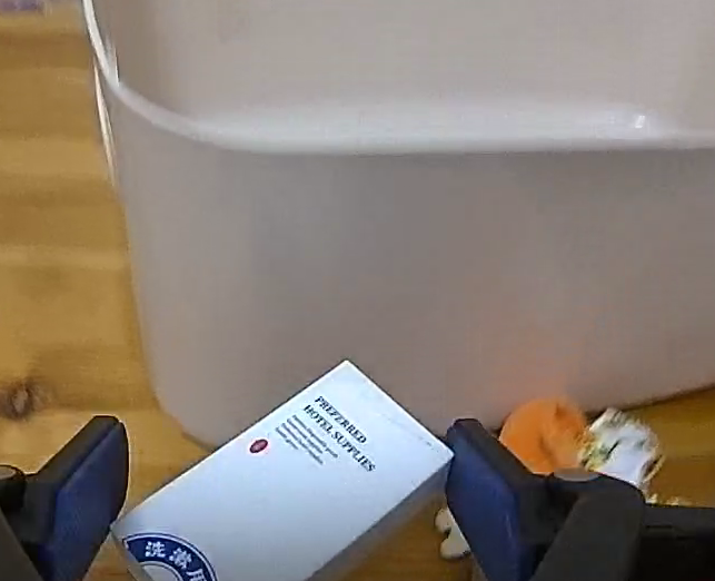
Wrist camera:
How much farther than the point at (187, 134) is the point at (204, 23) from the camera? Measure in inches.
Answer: 6.8 inches
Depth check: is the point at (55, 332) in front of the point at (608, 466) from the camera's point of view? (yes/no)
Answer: no
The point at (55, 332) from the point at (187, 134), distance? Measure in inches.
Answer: 5.5 inches
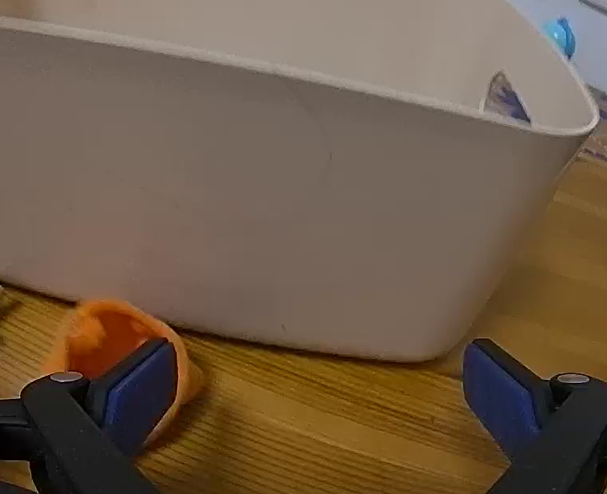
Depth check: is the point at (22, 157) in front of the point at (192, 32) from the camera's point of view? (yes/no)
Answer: yes
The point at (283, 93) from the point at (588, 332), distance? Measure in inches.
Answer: 7.8 inches
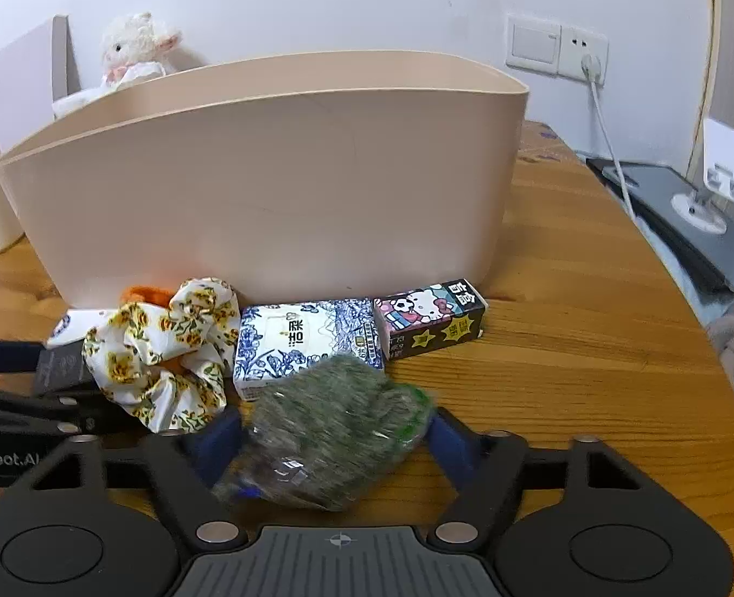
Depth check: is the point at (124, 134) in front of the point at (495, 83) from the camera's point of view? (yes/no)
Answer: yes
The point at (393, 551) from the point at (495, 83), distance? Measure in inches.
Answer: 9.3 inches
